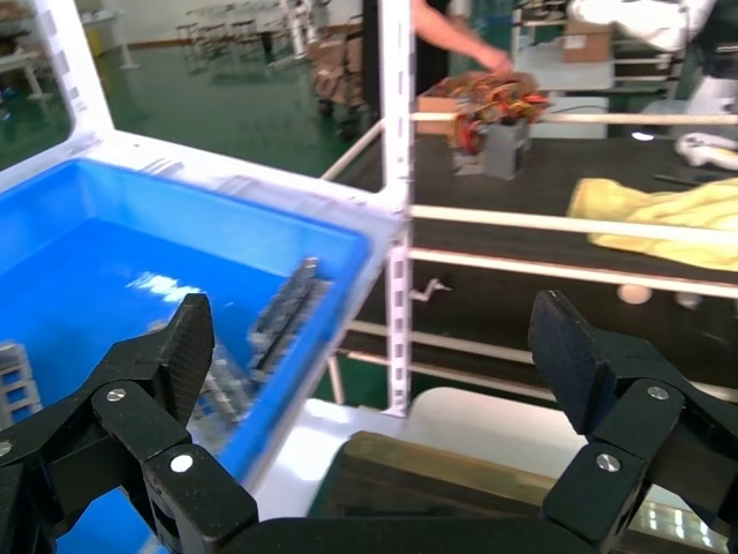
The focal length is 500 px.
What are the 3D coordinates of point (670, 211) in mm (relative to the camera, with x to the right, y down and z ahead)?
(614, -133, 1056)

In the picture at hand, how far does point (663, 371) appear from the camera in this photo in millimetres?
117

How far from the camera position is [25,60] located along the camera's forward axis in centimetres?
479.7

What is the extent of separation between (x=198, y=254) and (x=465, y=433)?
443 mm

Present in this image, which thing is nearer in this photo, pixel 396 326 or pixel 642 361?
pixel 642 361

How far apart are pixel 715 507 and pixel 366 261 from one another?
1.257 feet

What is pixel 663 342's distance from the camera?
136.4 cm

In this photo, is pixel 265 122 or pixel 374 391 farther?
pixel 265 122

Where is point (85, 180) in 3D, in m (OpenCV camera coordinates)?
(-0.326, -0.111, 0.558)

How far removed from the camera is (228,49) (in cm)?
561.1

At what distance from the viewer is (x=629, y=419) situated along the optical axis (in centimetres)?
9.8

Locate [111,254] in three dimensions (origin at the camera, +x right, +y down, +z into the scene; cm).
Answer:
(-27.7, -2.4, 52.3)

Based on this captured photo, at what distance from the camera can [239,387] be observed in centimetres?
40.2

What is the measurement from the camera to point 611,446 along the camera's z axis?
0.09 m

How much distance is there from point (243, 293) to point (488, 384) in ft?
3.05

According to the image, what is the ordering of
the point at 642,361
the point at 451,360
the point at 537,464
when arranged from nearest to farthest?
the point at 642,361 → the point at 537,464 → the point at 451,360

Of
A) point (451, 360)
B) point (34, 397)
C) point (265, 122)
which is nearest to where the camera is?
point (34, 397)

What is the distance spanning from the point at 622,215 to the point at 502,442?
0.67 meters

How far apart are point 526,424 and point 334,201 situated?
414mm

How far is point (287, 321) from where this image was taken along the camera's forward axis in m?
0.43

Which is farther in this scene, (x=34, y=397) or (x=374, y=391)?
(x=374, y=391)

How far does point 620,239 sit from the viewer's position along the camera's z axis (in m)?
1.05

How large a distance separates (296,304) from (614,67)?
334.5 centimetres
